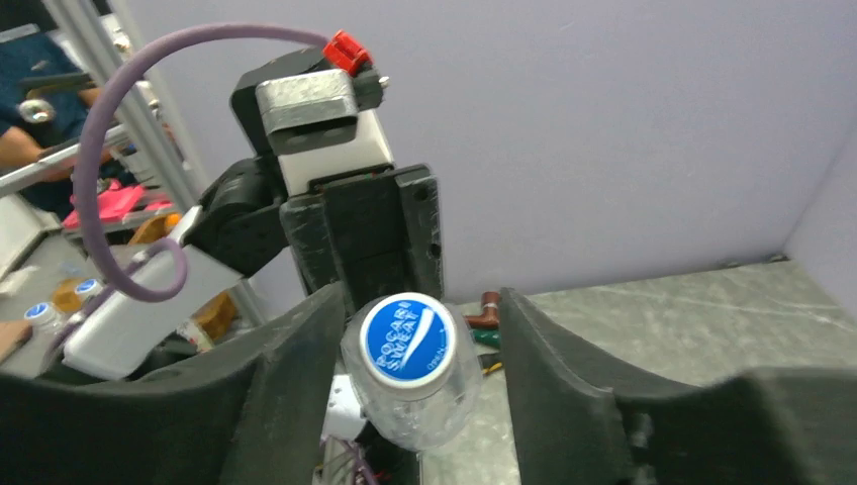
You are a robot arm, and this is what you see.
[request] On a centred gripper, which side is a bumper pad against the white cap at x=42, y=313 least needed, right or left?
[reply] right
[request] Going sideways from the left border of the picture to the bottle cap at x=408, y=323, would the path cross the white cap at x=42, y=313's horizontal position?
[reply] yes
[request] Would it be incorrect to say the white cap at x=42, y=313 sits farther from the lens than the bottle cap at x=408, y=323?
[reply] no
